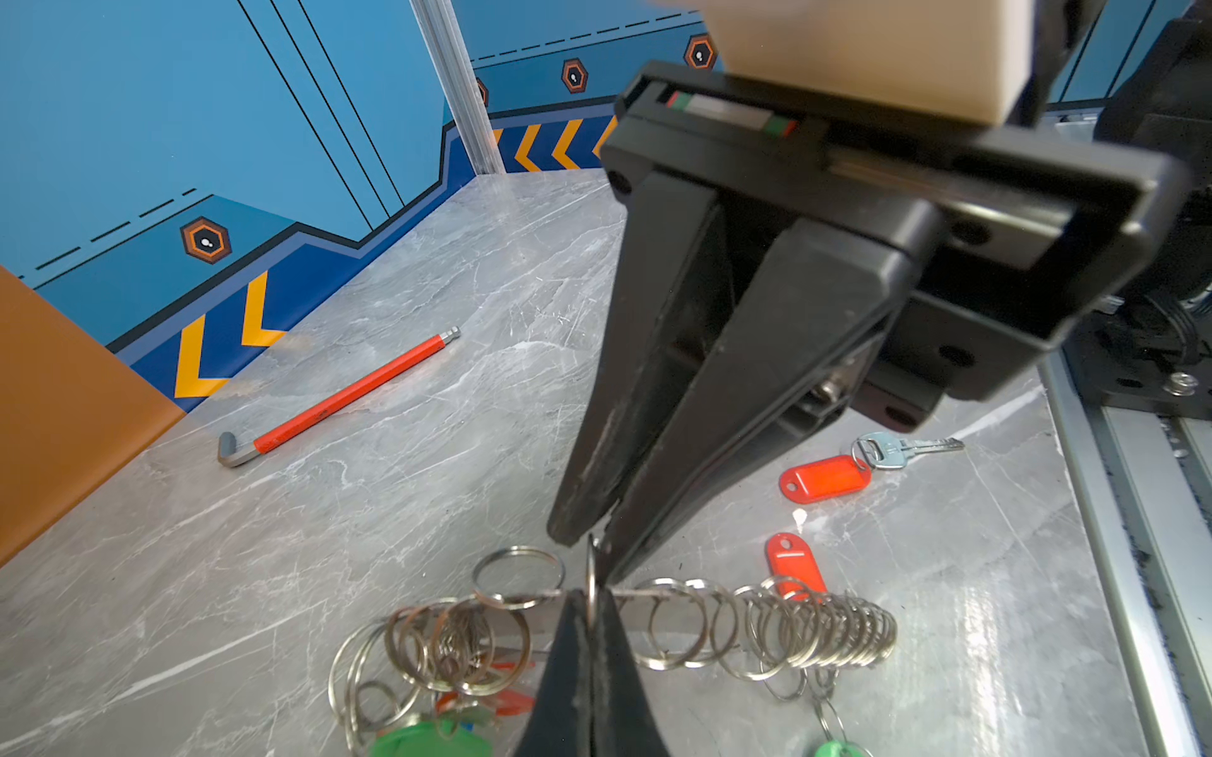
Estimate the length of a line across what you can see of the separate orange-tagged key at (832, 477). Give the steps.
Physical span ~ 5.1 cm
Endpoints: (780, 490), (869, 468)
Span in the image = sqrt((869 - 780)**2 + (490 - 468)**2) = 92 px
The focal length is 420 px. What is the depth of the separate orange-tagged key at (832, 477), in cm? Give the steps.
Distance = focal length * physical span / span in the image = 420 * 5.1 / 92 = 23.3 cm
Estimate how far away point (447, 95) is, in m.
0.73
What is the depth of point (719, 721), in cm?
18.7
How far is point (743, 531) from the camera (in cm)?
23.9
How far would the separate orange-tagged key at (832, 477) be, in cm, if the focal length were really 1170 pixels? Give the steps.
Distance = focal length * physical span / span in the image = 1170 * 5.1 / 92 = 64.9 cm
